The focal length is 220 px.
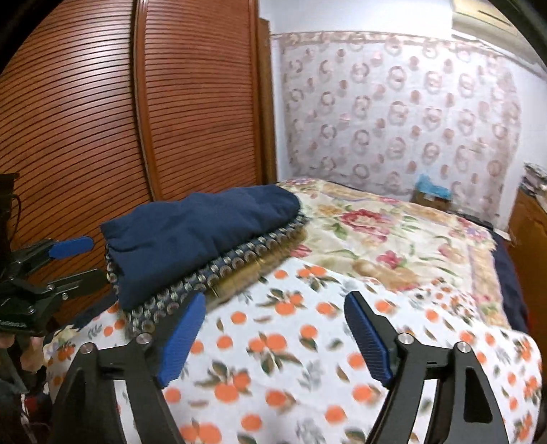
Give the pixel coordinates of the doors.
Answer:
(132, 117)

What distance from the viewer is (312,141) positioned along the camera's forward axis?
6.523 feet

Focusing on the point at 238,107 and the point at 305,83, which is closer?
the point at 238,107

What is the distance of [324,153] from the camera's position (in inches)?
77.54

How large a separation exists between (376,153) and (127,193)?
1.785m

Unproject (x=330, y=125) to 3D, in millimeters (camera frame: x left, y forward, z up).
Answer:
(-497, 1816, 864)

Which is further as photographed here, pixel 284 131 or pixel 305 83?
pixel 284 131

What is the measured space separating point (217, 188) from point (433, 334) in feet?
3.512

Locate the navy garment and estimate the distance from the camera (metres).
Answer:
(201,225), 0.303 metres

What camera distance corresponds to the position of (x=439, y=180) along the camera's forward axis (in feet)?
4.729

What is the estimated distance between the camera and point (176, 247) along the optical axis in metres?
0.277

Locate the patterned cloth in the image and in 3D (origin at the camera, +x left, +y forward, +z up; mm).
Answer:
(204,274), at (90, 277, -68)

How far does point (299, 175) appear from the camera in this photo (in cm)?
223.4

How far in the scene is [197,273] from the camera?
27.7 centimetres

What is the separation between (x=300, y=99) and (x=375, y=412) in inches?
85.09

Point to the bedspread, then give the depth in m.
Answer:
[312,367], 0.219 m

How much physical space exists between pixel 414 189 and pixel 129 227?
6.352 feet

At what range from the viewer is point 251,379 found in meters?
0.211

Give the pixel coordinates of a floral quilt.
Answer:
[384,236]

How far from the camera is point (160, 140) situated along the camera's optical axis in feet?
2.544

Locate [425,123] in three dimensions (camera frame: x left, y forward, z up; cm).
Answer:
(-117.8, 133.7, 79.5)
